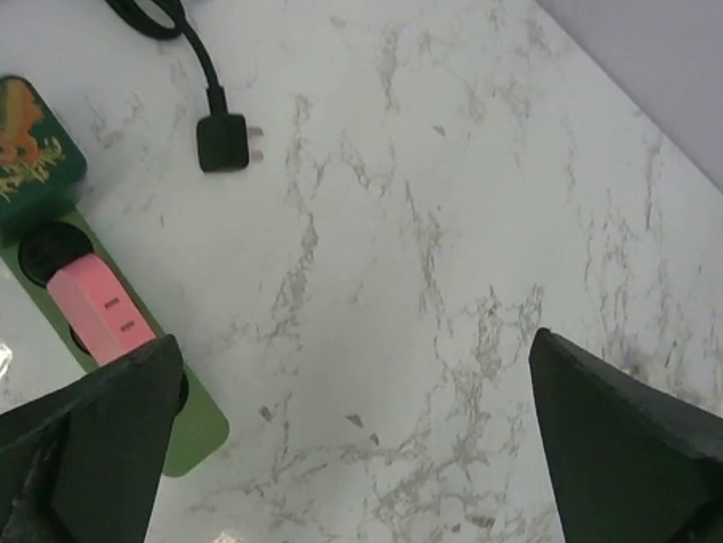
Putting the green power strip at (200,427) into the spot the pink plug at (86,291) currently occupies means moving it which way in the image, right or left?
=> Left
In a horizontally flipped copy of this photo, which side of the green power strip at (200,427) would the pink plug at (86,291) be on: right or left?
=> Right
